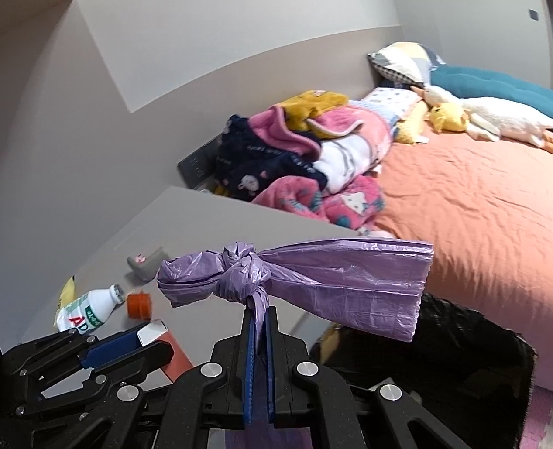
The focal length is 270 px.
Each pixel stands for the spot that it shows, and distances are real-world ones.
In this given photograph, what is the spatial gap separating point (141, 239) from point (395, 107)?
1230 millimetres

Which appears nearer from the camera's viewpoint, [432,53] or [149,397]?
[149,397]

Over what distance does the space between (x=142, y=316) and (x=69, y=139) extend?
1.369 feet

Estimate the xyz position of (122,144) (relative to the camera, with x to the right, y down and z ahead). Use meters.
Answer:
(-0.349, -0.193, 0.525)

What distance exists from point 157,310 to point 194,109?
21.00 inches

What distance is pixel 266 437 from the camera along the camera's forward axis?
8.0 centimetres

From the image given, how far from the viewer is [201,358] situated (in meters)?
0.27

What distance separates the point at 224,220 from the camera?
46.0 cm

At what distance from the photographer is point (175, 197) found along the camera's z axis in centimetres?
59.6

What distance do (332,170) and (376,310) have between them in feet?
2.00

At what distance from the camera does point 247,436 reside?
8.2 cm

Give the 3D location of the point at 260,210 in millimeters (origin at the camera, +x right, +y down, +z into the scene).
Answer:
(-26, -24, 451)

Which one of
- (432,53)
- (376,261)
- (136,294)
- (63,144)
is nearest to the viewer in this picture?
(376,261)

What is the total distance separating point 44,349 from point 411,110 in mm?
1506

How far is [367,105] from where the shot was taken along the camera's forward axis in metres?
1.07

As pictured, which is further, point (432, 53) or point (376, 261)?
point (432, 53)

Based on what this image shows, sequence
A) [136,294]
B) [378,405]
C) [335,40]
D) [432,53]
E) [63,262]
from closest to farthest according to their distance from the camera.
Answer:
1. [378,405]
2. [136,294]
3. [63,262]
4. [335,40]
5. [432,53]

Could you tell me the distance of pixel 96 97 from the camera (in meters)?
0.44

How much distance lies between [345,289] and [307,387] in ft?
0.18

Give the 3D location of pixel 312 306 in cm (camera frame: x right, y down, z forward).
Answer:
(1.6, 3.6, 11.5)

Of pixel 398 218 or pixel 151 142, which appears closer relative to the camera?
pixel 151 142

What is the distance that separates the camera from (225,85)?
70.1 cm

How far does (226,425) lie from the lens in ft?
0.19
